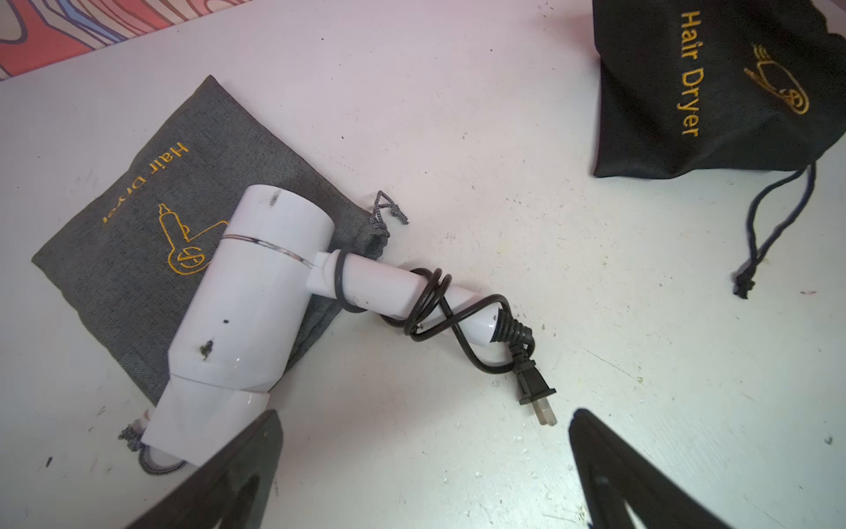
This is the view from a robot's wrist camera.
**Question:** Does the grey pouch @ (124,261) appear on the left or right relative to the tool tip? Answer in a sentence.
**Answer:** For alignment with the grey pouch @ (124,261), the direction of travel is left.

**Question:** Does the black pouch @ (724,76) appear on the left or right relative to the tool tip? Answer in a sentence.
**Answer:** For alignment with the black pouch @ (724,76), the direction of travel is right.

**Question:** Going 30 cm along the direction the fingers point: short of the grey pouch @ (124,261) still? Return a boolean.
**Answer:** False

**Question:** How far forward must the end effector still travel before its fingertips draw even with the black pouch @ (724,76)? Use centimetres. Answer in a sentence.
**Answer:** Along the gripper's pointing direction, the black pouch @ (724,76) lies ahead of the fingertips by 20.2 cm.

